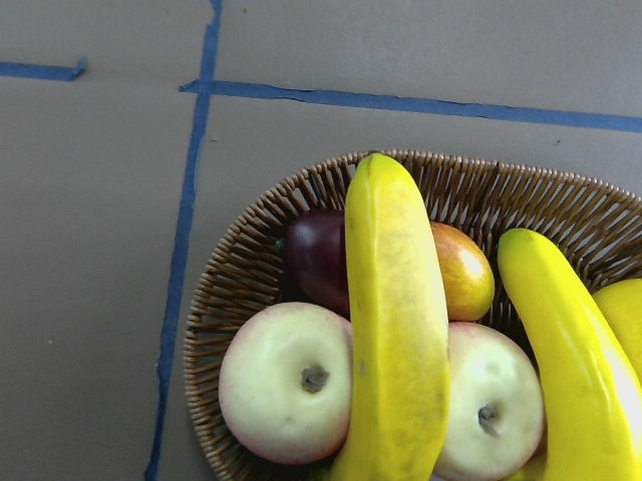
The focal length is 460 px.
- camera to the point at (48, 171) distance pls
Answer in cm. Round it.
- 32 cm
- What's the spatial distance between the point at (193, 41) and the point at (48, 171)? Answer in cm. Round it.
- 13 cm
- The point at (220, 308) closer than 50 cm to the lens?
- Yes
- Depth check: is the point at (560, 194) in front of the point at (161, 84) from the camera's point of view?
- Yes
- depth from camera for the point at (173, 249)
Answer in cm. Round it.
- 31 cm
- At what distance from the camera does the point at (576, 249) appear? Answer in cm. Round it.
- 29 cm
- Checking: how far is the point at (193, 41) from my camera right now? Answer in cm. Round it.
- 32 cm
